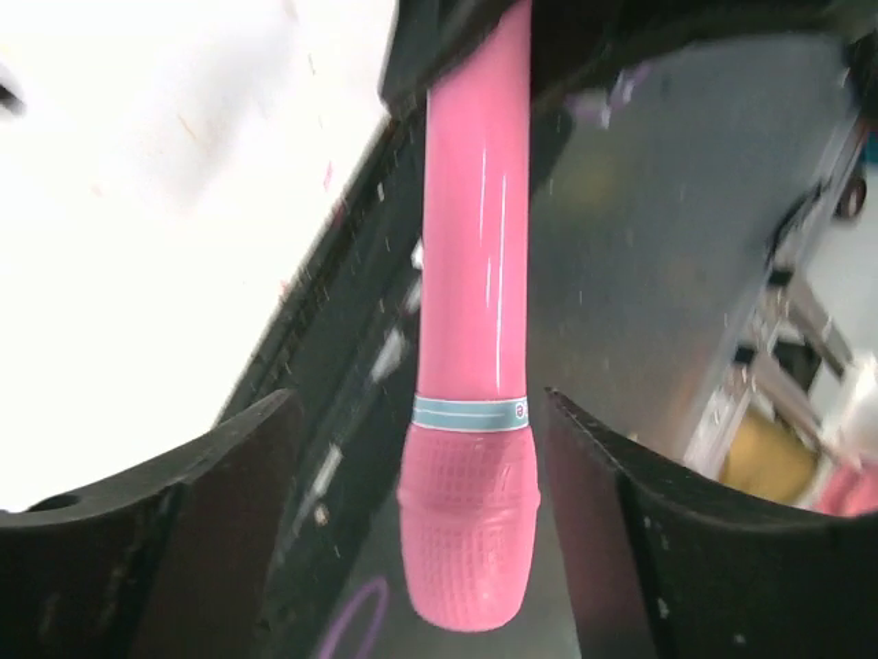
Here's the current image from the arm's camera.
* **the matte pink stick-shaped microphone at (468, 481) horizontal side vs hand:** right
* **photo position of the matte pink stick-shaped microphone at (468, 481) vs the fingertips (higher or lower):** lower
